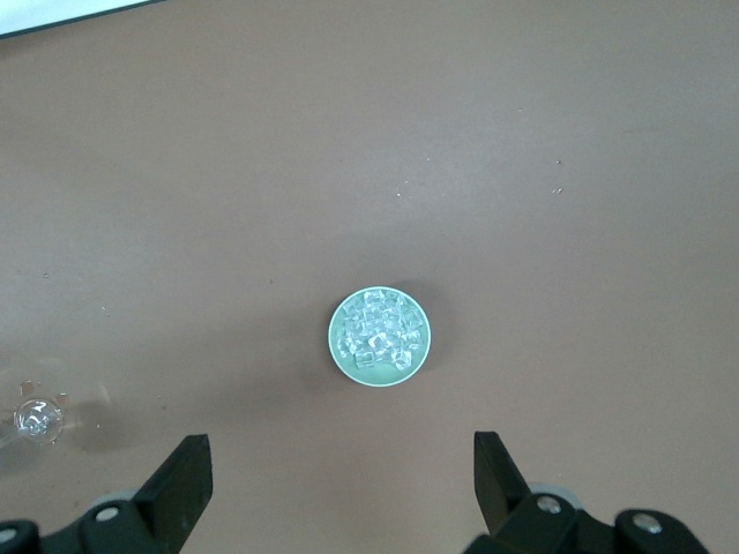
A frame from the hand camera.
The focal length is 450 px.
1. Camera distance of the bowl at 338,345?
Its depth is about 600 millimetres.
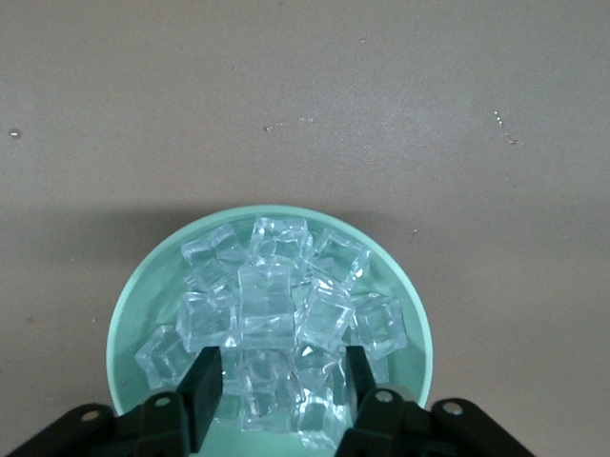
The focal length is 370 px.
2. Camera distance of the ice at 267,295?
Its depth is about 162 millimetres.
